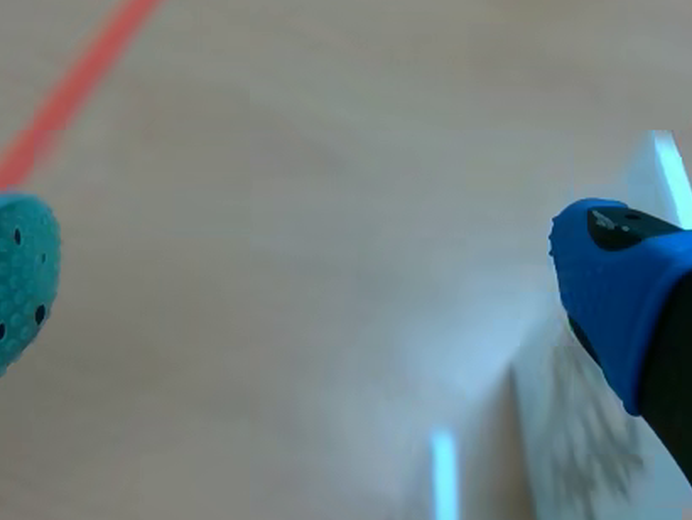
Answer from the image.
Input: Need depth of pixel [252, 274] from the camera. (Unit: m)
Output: Looks like 0.324 meters.
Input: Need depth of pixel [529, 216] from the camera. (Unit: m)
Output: Looks like 0.347 meters.
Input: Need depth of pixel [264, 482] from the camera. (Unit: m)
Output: Looks like 0.277 meters.
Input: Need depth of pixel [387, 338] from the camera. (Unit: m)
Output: Looks like 0.310 meters.
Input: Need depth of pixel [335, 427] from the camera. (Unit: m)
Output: Looks like 0.289 meters.
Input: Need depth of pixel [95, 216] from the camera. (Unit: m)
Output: Looks like 0.338 meters.
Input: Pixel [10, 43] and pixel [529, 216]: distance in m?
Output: ~0.326 meters
